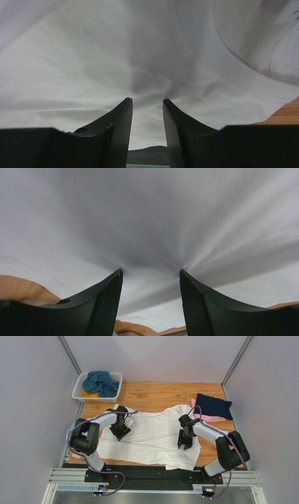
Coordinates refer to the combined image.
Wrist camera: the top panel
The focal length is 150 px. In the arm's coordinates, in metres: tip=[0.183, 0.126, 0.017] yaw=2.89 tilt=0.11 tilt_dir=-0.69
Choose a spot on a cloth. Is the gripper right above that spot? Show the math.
Cloth: pixel (87, 59)
Where the gripper would land: (147, 92)
Offset right in the image ≈ -0.054 m
Offset up in the image ≈ 0.038 m
Image right, in the arm's axes = (cos(yaw), sin(yaw)) = (cos(2.89), sin(2.89)) = (-0.969, 0.249)
Image up, in the arm's axes = (-sin(yaw), cos(yaw)) = (-0.249, -0.969)
Move = offset right × image right + offset up × image up = -0.054 × (-0.969, 0.249) + 0.038 × (-0.249, -0.969) = (0.043, -0.050) m
Goal = tip + move = (0.183, 0.126) + (0.043, -0.050) = (0.226, 0.076) m
Distance to move = √(0.043² + (-0.050)²) = 0.066 m
Lined up (within 0.02 m)? 0.066 ≥ 0.02, so no
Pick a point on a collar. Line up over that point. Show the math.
Collar: pixel (224, 70)
Where the gripper would land: (147, 92)
Offset right in the image ≈ 0.067 m
Offset up in the image ≈ 0.033 m
Image right, in the arm's axes = (cos(yaw), sin(yaw)) = (cos(2.89), sin(2.89)) = (-0.969, 0.249)
Image up, in the arm's axes = (-sin(yaw), cos(yaw)) = (-0.249, -0.969)
Move = offset right × image right + offset up × image up = 0.067 × (-0.969, 0.249) + 0.033 × (-0.249, -0.969) = (-0.073, -0.015) m
Goal = tip + move = (0.183, 0.126) + (-0.073, -0.015) = (0.110, 0.111) m
Distance to move = √((-0.073)² + (-0.015)²) = 0.075 m
Lined up before the move (within 0.02 m)? 0.075 ≥ 0.02, so no
